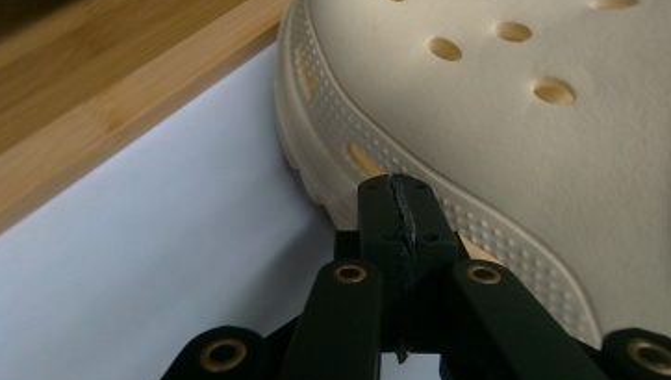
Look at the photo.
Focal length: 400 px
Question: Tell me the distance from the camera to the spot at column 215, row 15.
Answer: 181 millimeters.

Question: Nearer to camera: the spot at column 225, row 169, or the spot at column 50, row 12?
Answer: The spot at column 225, row 169.

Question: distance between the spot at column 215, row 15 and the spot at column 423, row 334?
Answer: 164 millimeters.

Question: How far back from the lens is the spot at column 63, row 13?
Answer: 179 millimeters.

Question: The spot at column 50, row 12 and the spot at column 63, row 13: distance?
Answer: 6 millimeters.

